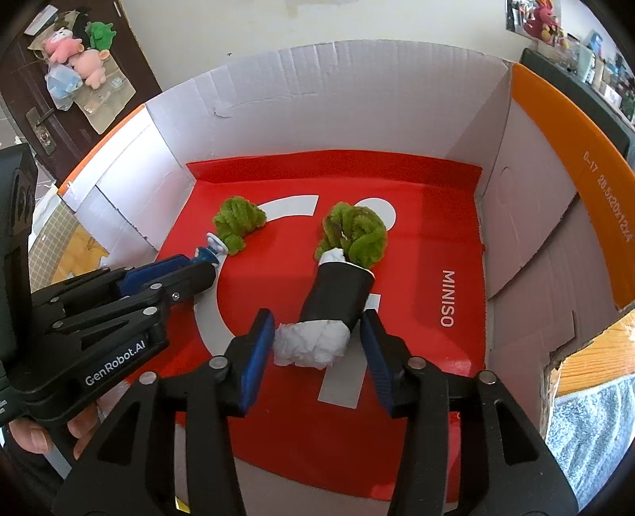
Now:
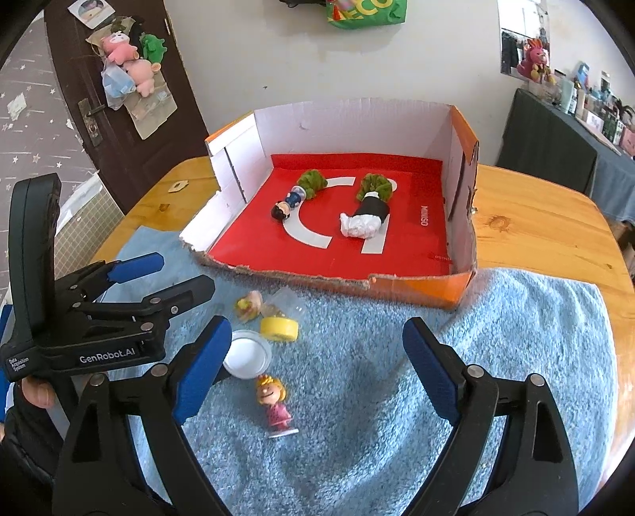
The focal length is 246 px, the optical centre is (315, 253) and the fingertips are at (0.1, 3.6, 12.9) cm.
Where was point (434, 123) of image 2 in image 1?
[474, 92]
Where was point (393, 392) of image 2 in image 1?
out of view
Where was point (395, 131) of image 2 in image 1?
[393, 106]
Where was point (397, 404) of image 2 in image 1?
out of view
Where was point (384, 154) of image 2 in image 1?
[372, 152]
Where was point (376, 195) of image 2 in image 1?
[345, 259]
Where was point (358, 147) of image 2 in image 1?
[322, 139]
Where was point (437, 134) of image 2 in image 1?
[477, 114]
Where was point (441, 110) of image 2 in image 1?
[492, 68]
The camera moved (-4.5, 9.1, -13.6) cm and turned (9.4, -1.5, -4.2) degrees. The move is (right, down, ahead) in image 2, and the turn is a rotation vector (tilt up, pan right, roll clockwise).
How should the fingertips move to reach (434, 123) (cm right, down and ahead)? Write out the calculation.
Match in image 1: (474, 92)
Lens distortion: large, but it has little effect on this depth
With the camera's turn undone = (474, 92) rotated by (-9.4, 1.5, 4.2) degrees = (479, 153)
Shift in x = 479 - 434 = 45 px
Pixels from centre = 479 - 315 = 164 px
Depth = (focal length * move right - pixels from centre * move ahead) / shift = (246 * (-4.5) - 164 * (-13.6)) / 45 = (-1107 - (-2230.4)) / 45 = 1123.4 / 45 = 25.0 cm
Right of the camera ~ 14.9 cm
Down from the camera ~ -16.4 cm
Offset = (right, down, depth) - fingertips = (14.9, -16.4, 25.0) - (0.1, 3.6, 12.9) = (14.8, -20.0, 12.1) cm
Would closing now pinch that exact spot? no
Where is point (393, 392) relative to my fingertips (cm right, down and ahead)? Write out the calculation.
Match in image 1: out of view, so can't triangulate
Depth by eye ~ 13.9 cm
Right of the camera ~ 5.2 cm
Down from the camera ~ 9.3 cm
Offset = (right, down, depth) - fingertips = (5.2, 9.3, 13.9) - (0.1, 3.6, 12.9) = (5.1, 5.7, 1.0) cm
Would closing now pinch that exact spot? no
